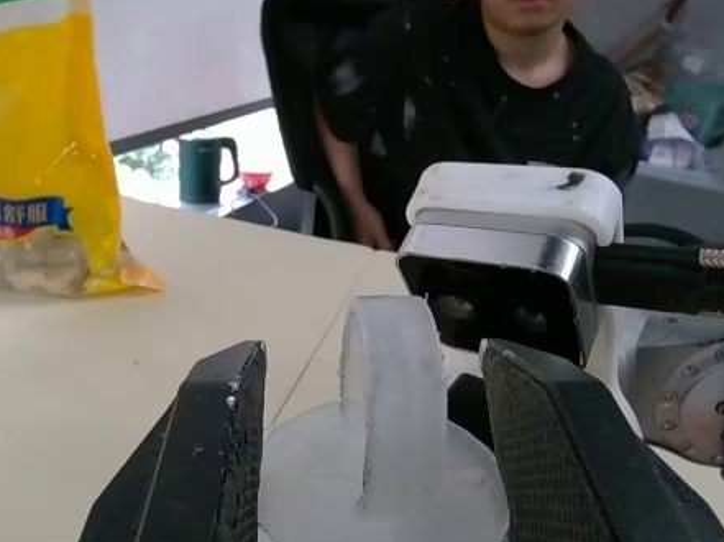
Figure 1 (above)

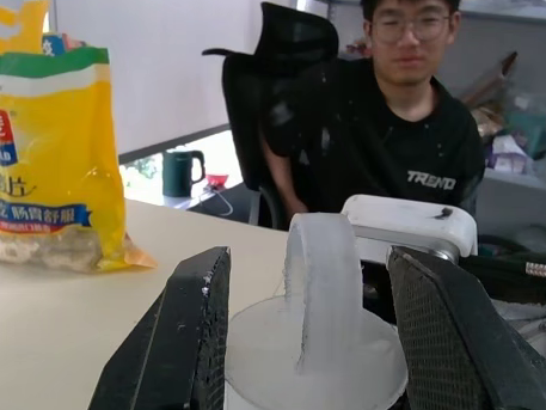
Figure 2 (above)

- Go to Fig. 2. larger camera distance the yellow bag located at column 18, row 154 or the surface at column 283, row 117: the surface at column 283, row 117
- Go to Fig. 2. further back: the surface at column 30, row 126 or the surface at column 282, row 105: the surface at column 282, row 105
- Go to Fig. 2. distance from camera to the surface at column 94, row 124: 19 in
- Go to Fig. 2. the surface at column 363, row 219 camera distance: 7 in
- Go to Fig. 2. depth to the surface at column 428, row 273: 3 in
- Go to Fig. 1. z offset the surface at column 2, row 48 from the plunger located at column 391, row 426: 13 in
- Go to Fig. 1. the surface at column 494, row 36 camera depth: 38 in
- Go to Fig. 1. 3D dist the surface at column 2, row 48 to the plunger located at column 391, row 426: 17 in
